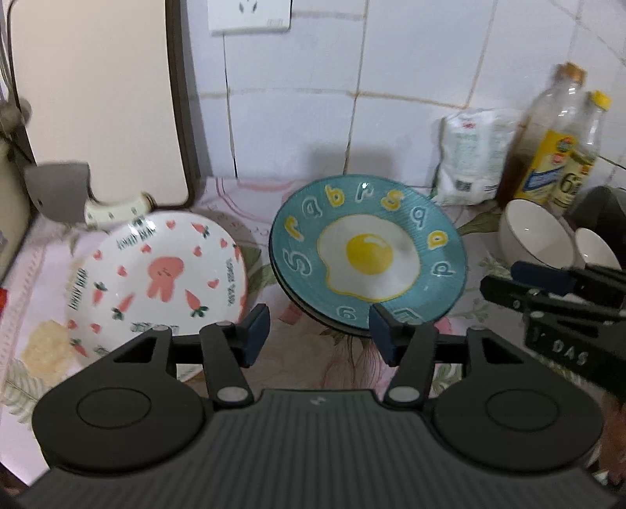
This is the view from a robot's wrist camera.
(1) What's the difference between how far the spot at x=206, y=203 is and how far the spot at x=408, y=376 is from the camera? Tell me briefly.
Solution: Close to 289 mm.
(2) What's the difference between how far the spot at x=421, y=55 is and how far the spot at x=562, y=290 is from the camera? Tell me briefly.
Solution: Close to 124 mm.
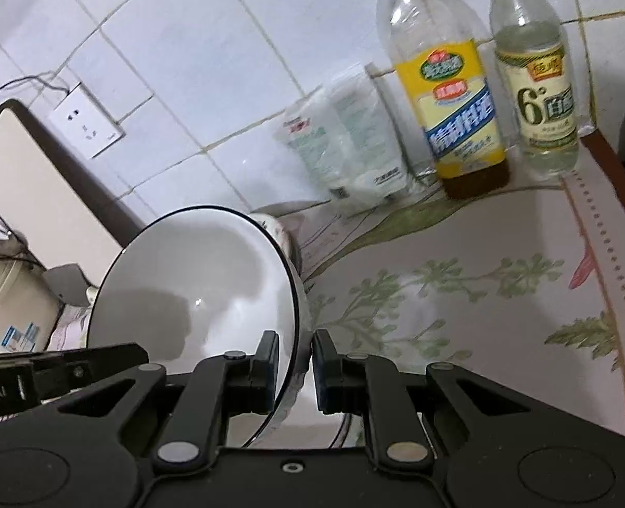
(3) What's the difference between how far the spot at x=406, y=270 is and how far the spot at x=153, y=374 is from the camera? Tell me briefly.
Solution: Close to 269 mm.
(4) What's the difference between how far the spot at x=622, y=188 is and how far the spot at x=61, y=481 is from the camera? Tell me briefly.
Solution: Close to 233 mm.
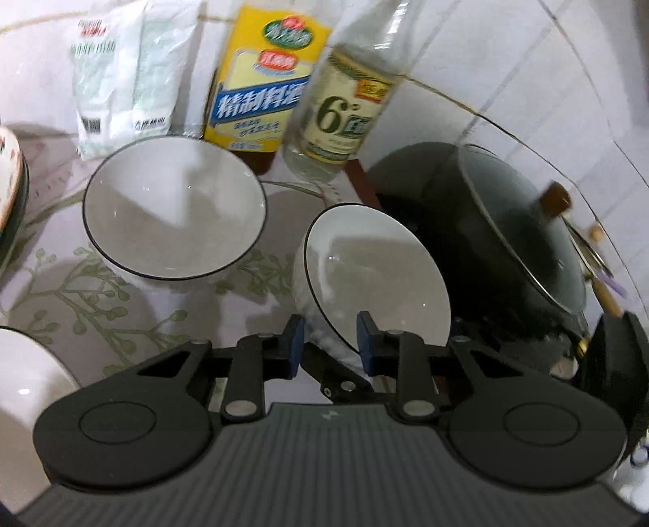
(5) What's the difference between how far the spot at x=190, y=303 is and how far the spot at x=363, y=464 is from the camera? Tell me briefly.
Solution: Close to 150 mm.
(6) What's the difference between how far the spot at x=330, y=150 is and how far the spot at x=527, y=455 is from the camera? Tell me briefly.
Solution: Close to 248 mm.
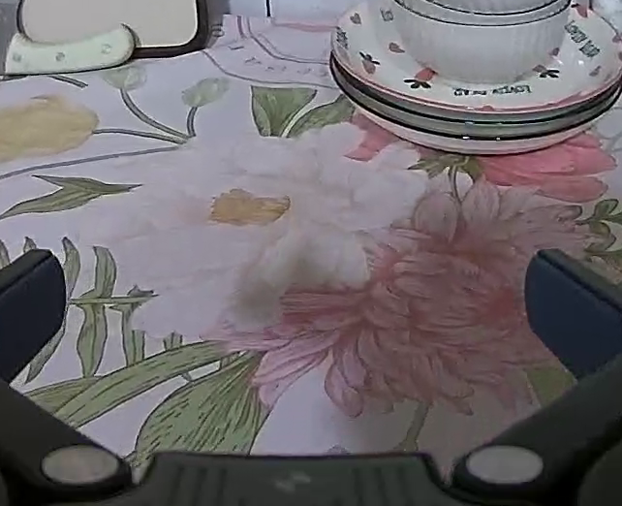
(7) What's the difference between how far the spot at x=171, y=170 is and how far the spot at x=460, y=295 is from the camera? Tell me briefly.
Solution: Close to 95 mm.
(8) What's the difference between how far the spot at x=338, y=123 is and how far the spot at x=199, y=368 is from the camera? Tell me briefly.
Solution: Close to 149 mm.
